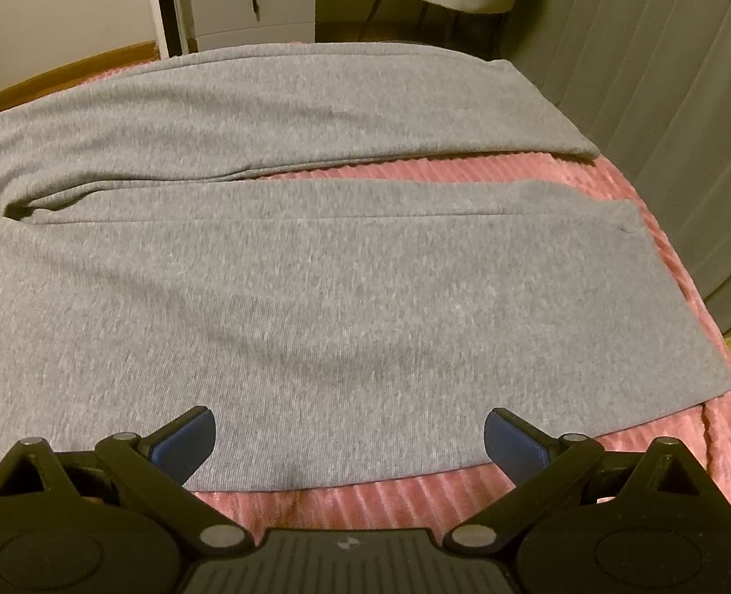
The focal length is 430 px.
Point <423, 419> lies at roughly 10 inches from the camera.
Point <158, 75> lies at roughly 16 inches from the camera.
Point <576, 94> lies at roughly 45 inches from the camera.
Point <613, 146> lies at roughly 41 inches from the camera.
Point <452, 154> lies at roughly 16 inches from the camera.
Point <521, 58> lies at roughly 53 inches from the camera.
